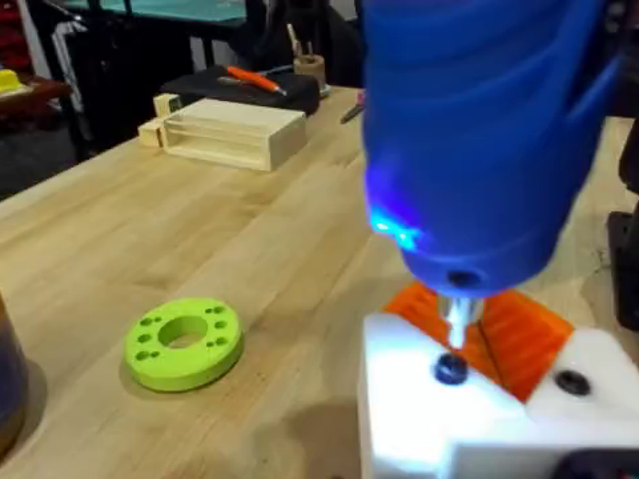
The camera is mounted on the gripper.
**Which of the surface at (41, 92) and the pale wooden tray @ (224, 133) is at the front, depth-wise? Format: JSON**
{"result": "pale wooden tray @ (224, 133)"}

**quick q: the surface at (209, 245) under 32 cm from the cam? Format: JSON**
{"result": false}

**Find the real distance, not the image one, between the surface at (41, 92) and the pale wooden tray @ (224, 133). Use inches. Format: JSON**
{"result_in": 39.8}

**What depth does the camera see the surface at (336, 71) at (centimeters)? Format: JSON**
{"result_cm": 178.2}

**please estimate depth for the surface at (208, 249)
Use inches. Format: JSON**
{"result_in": 20.3}

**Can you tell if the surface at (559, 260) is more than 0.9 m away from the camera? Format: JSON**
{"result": false}

